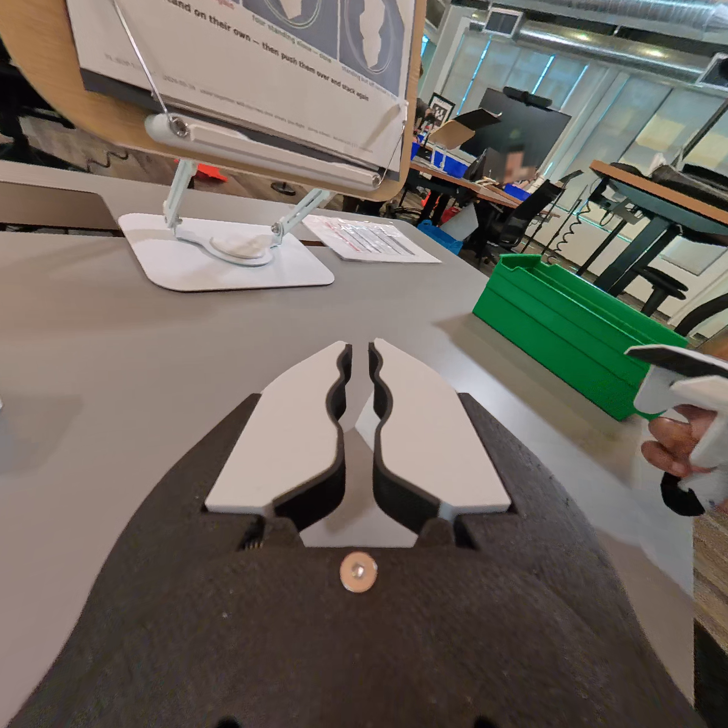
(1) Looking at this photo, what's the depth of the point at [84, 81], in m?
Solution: 0.18 m
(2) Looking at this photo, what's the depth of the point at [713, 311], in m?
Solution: 1.33 m
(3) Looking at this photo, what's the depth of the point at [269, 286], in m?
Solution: 0.36 m
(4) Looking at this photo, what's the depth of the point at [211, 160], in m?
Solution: 0.24 m
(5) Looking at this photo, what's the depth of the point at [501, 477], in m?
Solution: 0.07 m
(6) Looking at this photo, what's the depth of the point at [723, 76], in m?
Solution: 2.01 m
